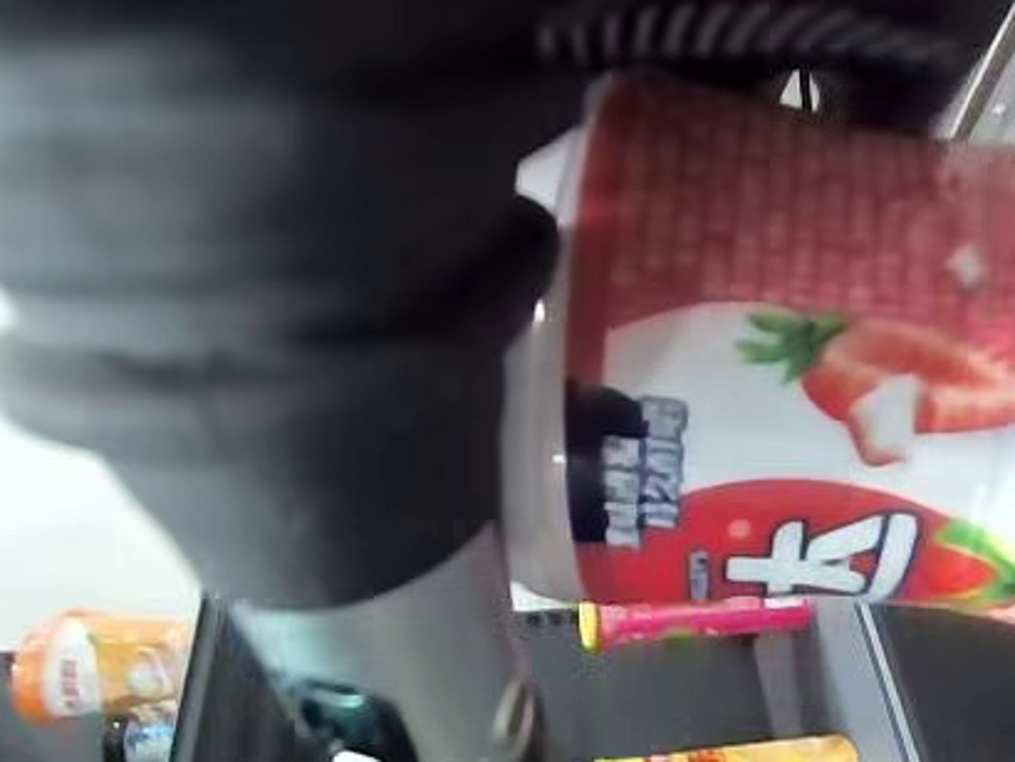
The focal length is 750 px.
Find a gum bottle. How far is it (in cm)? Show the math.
Location: (934, 478)
Edge pixels: (947, 608), (989, 150)
Apparent size = √((989 − 947)² + (608 − 150)²) = 460 px
Real size ≈ 5.2 cm
Distance = focal length × real size ÷ apparent size = 750 × 5.2 ÷ 460 = 8.5 cm
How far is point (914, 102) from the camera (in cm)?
8.8
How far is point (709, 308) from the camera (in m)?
0.075
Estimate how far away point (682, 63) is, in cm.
7.9
